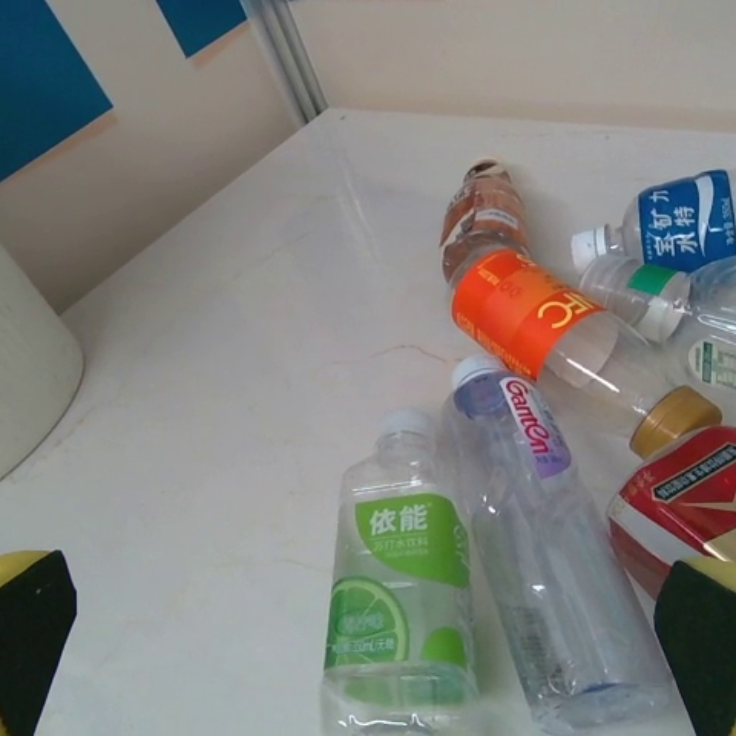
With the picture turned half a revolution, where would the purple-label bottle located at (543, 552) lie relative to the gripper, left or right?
left
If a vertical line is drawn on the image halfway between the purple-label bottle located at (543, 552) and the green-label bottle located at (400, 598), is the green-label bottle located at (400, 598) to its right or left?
left
